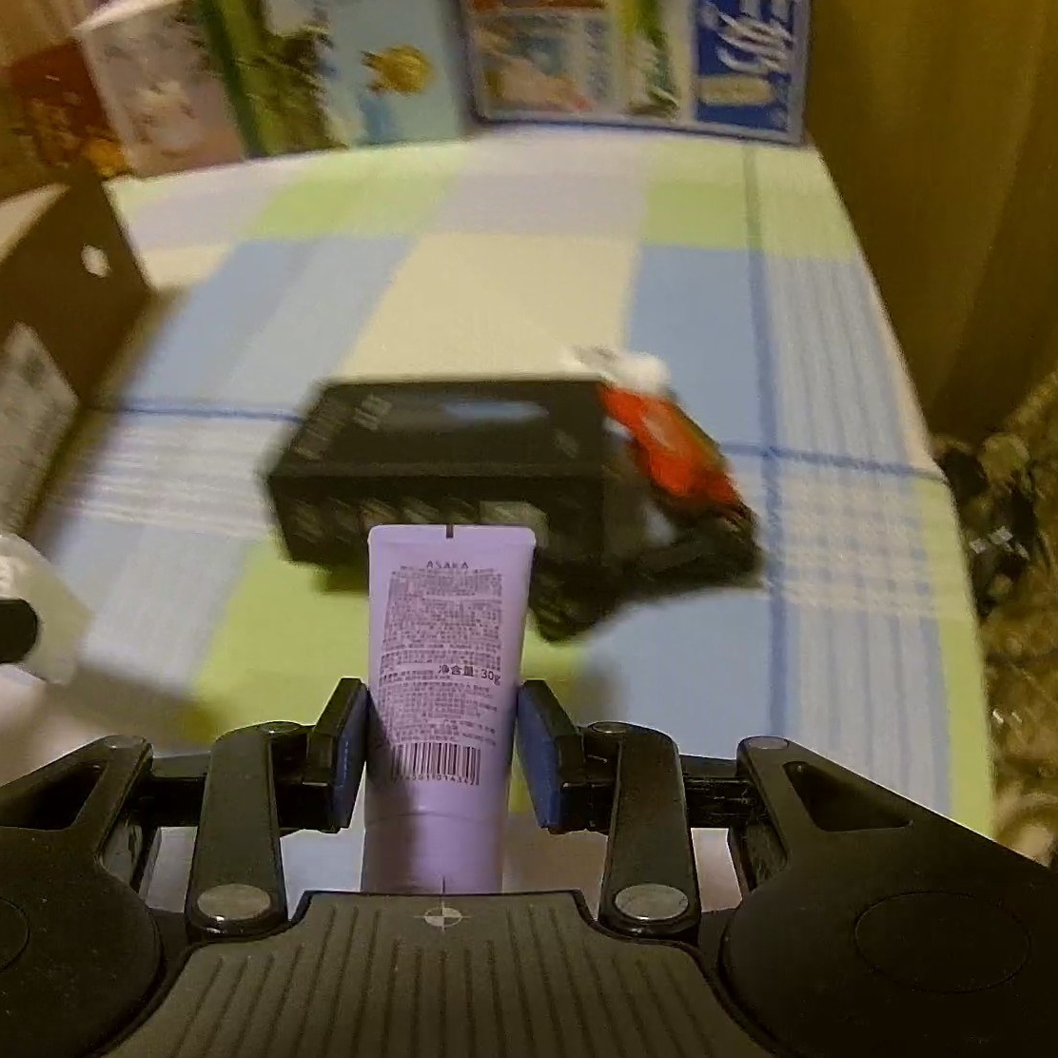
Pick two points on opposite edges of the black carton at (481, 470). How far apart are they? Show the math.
Actual size ≈ 13.0 cm
Endpoints: (267, 474), (631, 468)
Size in pixels = √((631 - 267)² + (474 - 468)²) = 364 px
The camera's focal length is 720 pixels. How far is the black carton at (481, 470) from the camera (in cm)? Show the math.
Depth = focal length × actual size / size in pixels = 720 × 13.0 / 364 = 25.7 cm
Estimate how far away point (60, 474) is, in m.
0.37
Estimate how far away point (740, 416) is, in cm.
31.6
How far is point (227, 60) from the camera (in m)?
0.49
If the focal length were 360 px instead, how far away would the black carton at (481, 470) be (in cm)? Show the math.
Depth = focal length × actual size / size in pixels = 360 × 13.0 / 364 = 12.9 cm
